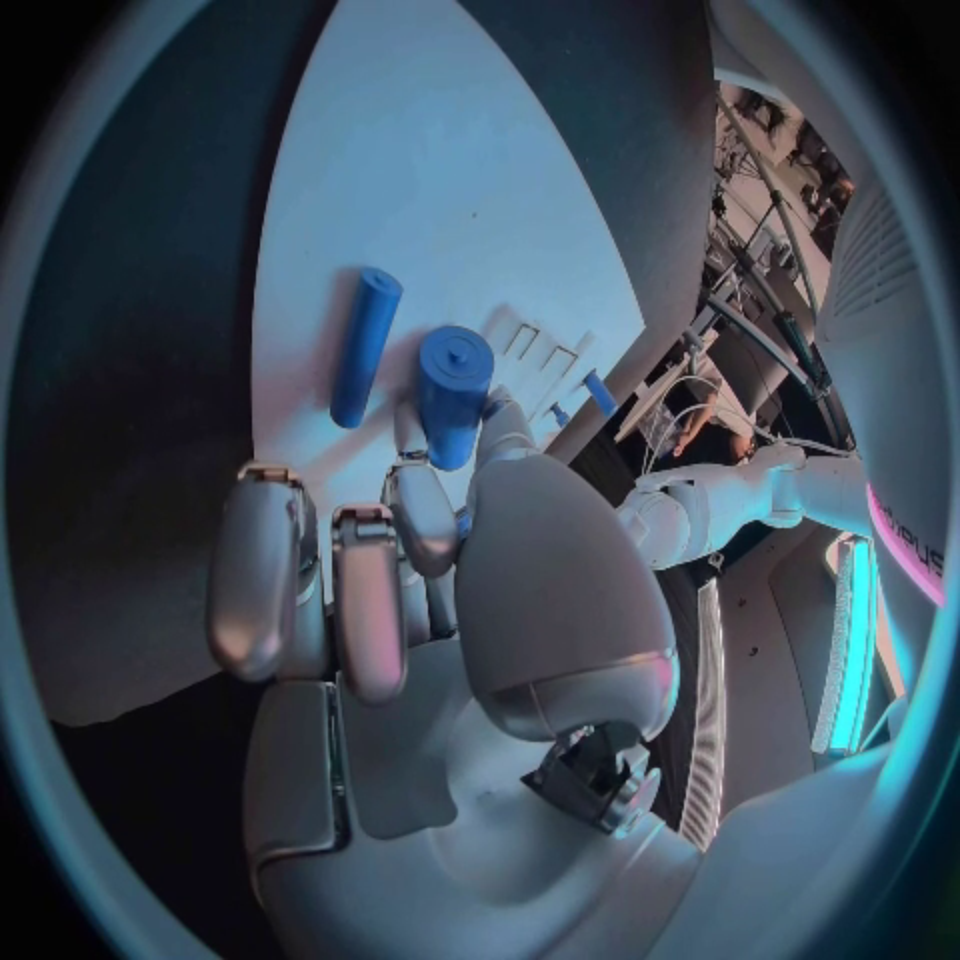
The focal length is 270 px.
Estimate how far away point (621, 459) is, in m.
2.163
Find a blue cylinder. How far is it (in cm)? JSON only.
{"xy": [379, 295], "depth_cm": 7.0}
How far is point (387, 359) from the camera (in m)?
0.108
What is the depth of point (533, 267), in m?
0.118
